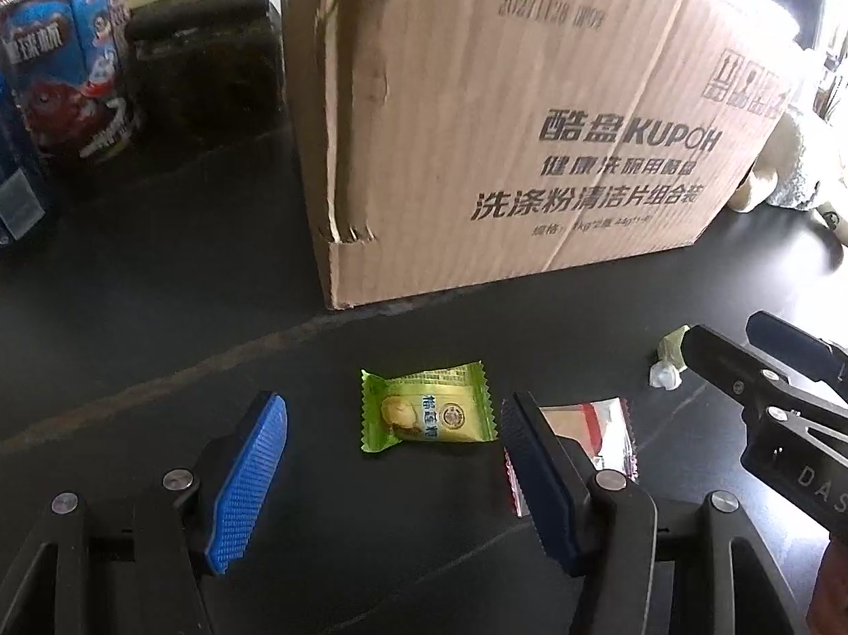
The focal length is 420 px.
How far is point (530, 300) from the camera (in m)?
0.186
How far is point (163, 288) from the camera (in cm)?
17.5
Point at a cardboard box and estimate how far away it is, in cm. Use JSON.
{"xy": [513, 95], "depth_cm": 10.3}
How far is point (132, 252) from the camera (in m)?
0.187
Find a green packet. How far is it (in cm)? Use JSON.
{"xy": [434, 405], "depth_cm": 14.0}
